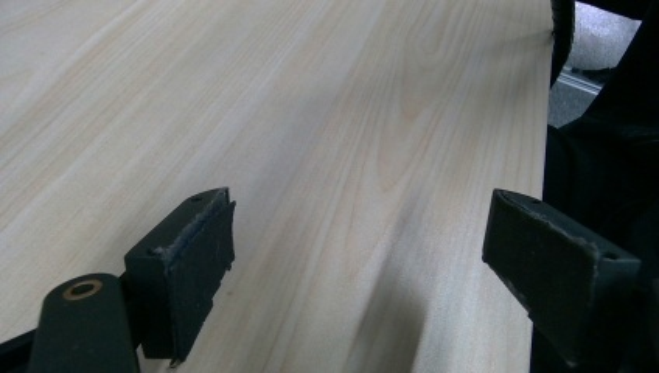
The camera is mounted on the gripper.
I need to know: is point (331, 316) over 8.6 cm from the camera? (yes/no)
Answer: yes
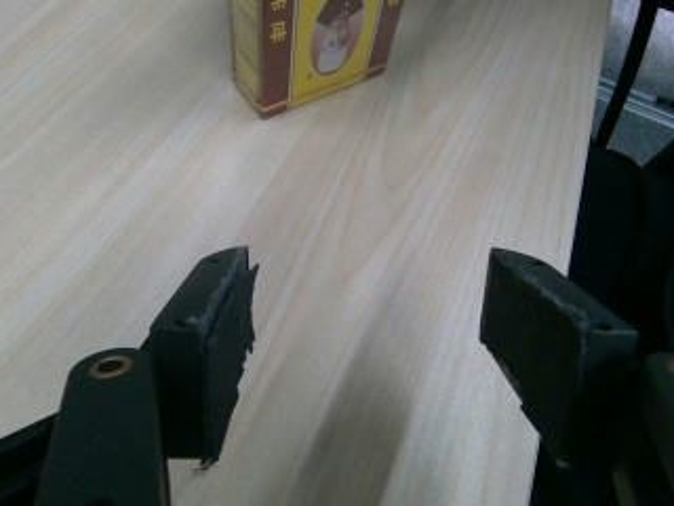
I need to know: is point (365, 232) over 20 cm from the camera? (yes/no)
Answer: no
